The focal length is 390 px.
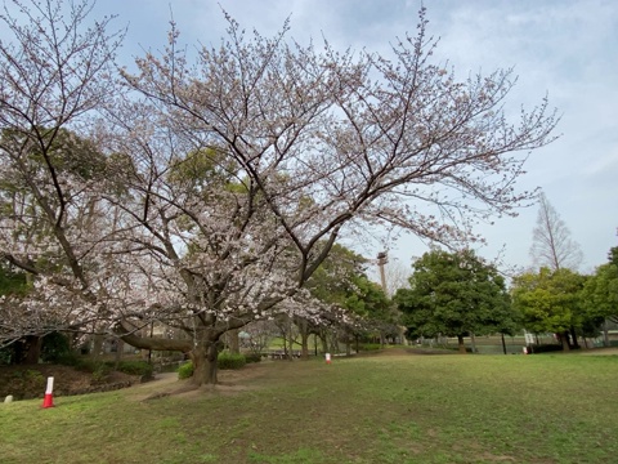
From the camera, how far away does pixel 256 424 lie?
5718 millimetres

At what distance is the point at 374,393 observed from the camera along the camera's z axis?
26.6 ft

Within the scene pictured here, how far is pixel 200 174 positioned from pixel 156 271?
8.01ft

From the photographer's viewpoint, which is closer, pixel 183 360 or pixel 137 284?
pixel 137 284

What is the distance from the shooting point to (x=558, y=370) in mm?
12093

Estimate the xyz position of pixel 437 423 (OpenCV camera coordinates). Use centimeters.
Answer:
(182, 275, 584)

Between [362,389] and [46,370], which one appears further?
[46,370]

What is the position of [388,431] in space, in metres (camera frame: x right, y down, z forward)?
(1.04, 2.66, 5.39)

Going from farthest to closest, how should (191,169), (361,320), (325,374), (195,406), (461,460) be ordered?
1. (361,320)
2. (325,374)
3. (191,169)
4. (195,406)
5. (461,460)

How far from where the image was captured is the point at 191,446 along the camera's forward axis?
4.65m

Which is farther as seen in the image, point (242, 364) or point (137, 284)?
point (242, 364)

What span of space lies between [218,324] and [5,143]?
16.7 feet

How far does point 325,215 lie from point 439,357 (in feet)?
45.7

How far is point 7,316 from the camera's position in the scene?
5672mm

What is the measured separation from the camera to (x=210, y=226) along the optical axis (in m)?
7.80

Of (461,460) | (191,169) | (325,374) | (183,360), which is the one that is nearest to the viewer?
(461,460)

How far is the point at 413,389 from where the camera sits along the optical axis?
856 cm

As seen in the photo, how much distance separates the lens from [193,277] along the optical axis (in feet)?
24.9

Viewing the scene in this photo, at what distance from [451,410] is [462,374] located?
17.0ft

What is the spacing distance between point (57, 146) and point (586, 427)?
30.1 ft

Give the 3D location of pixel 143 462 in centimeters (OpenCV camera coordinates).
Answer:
(-178, 247, 411)

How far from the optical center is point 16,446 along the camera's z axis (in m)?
4.67

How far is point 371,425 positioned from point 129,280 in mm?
5809
